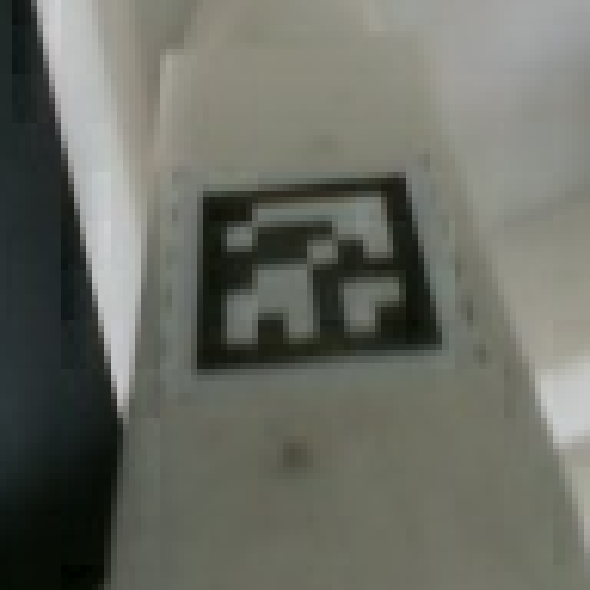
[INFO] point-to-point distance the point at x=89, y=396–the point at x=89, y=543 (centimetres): 1.6
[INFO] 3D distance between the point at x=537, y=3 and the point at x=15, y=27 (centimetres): 7.8
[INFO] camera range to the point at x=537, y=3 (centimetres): 14.6
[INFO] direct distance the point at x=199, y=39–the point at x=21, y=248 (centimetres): 3.6
